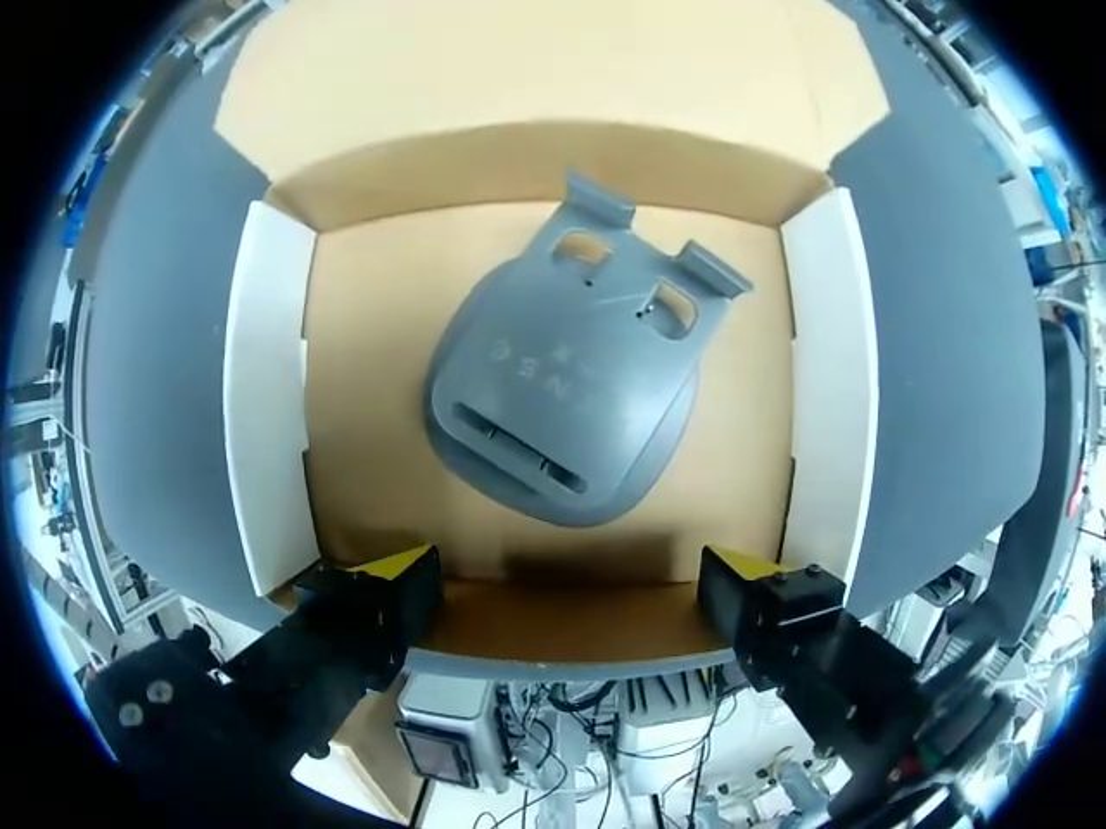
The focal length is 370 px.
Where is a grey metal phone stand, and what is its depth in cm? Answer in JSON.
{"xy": [562, 403], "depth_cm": 10.7}
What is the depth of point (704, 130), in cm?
7.6
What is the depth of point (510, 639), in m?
0.090
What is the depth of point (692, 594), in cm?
11.6
